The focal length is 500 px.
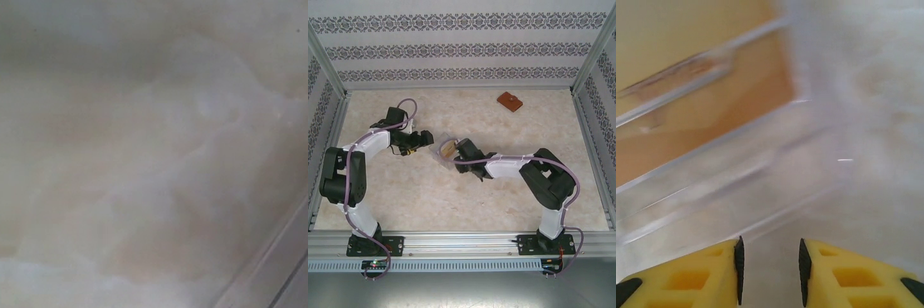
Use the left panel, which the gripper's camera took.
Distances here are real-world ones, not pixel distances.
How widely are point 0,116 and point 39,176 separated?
18 mm

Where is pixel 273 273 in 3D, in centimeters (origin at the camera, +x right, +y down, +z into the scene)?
(4.3, 4.3, 17.0)

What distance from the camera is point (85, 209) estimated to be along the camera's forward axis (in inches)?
5.49

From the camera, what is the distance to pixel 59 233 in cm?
13.7

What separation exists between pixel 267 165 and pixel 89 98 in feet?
0.21

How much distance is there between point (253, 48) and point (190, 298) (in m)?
0.08

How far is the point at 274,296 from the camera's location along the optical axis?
17.1 centimetres

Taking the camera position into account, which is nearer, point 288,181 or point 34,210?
point 34,210

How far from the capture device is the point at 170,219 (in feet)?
0.49

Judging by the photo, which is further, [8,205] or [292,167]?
[292,167]

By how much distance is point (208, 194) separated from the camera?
0.511ft

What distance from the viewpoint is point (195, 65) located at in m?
0.15

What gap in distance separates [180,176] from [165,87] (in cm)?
2.7

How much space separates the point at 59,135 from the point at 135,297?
53 mm

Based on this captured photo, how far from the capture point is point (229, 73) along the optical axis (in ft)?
0.51

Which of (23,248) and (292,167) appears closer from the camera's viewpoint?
(23,248)

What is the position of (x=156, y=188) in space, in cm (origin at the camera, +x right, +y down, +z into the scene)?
(0.1, 1.0, 14.8)

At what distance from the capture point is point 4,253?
0.432 feet

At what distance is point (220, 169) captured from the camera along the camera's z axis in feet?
0.51

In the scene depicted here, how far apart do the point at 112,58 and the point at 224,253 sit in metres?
0.07

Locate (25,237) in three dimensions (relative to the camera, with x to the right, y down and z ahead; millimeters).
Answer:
(-33, 22, 133)
